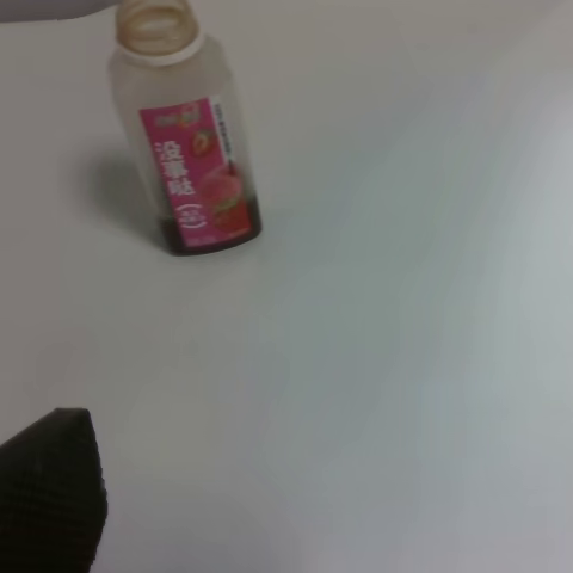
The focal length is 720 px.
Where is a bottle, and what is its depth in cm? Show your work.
Pixel: (173, 92)
Edges: (126, 135), (239, 110)
Size in pixels = √((239 − 126)² + (135 − 110)²) = 116 px
Actual size ≈ 5.9 cm
Depth = focal length × actual size / size in pixels = 720 × 5.9 / 116 = 36.6 cm
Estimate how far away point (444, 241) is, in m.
0.45
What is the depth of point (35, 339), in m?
0.39
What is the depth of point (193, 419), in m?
0.36
